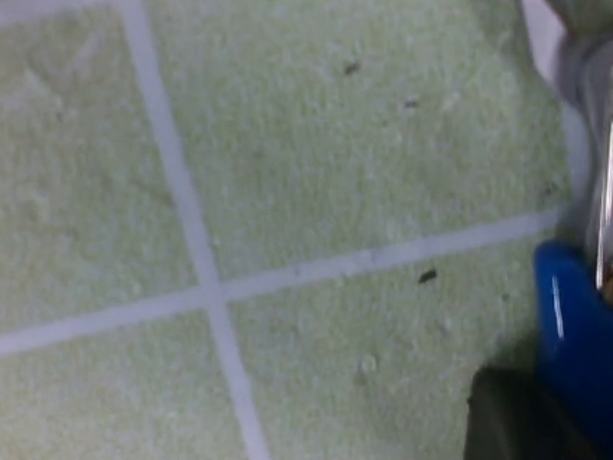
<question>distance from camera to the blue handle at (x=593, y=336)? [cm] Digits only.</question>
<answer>10.6</answer>
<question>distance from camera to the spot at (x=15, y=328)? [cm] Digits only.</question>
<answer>11.3</answer>
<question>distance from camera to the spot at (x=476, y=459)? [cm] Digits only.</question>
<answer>11.4</answer>
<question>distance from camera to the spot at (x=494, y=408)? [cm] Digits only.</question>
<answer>10.5</answer>
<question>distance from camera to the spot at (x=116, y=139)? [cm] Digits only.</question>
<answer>10.6</answer>
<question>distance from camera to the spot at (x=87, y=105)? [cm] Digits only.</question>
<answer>10.5</answer>
